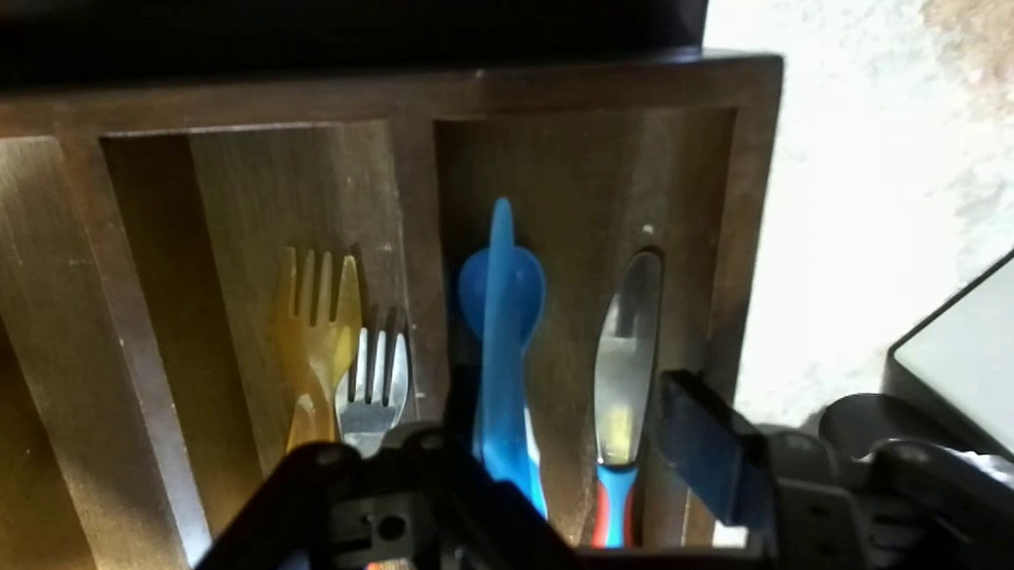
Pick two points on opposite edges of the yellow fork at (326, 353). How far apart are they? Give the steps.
Physical size ≈ 2.4 cm
Edges: (278, 348), (354, 356)
Size in the image = √((354 − 278)² + (356 − 348)²) = 76 px
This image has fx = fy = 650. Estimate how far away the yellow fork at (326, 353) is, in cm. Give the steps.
Distance from the camera = focal length × physical size ÷ size in the image = 650 × 2.4 ÷ 76 = 20.5 cm
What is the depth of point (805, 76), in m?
0.808
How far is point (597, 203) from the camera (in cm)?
17.6
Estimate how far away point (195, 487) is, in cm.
17.9
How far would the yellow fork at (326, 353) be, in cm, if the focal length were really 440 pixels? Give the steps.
Distance from the camera = focal length × physical size ÷ size in the image = 440 × 2.4 ÷ 76 = 13.9 cm
